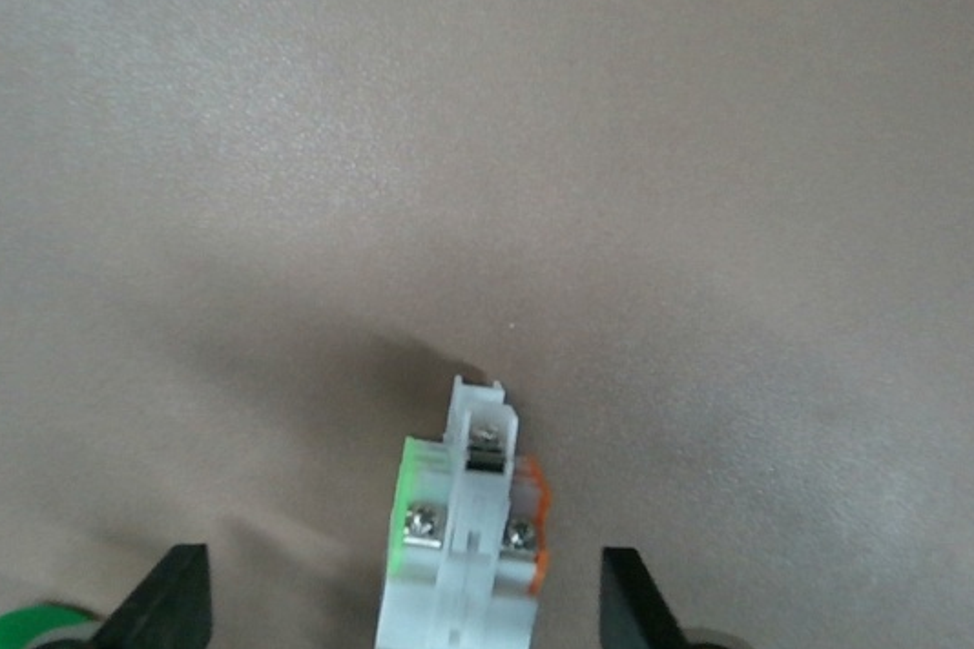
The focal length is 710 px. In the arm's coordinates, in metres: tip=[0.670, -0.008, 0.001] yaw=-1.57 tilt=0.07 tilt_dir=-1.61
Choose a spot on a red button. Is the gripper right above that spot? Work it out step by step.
Red button: pixel (462, 542)
Where the gripper would land: (404, 590)
Error right in the image: about 0.011 m
Error up in the image: about 0.022 m
Image right, in the arm's axes = (cos(yaw), sin(yaw)) = (cos(-1.57), sin(-1.57)) = (0.001, -1.000)
Image up, in the arm's axes = (-sin(yaw), cos(yaw)) = (1.000, 0.001)
Move = error right * image right + error up * image up = 0.011 * (0.001, -1.000) + 0.022 * (1.000, 0.001) = (0.022, -0.011) m
Target = tip + move = (0.670, -0.008) + (0.022, -0.011) = (0.692, -0.019) m
Distance to move = sqrt(0.022^2 + (-0.011)^2) = 0.025 m
Lined up (within 0.02 m)? 0.025 >= 0.02, so no
